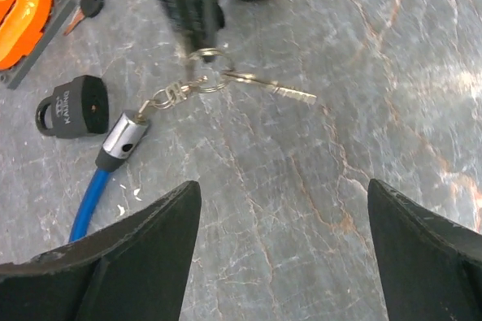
Question: Horizontally in the image, which side of the gripper is the black padlock on?
Answer: left

Question: Going by the photo, to move the black padlock to where the key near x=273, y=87 is, would you go right or left?
Answer: right

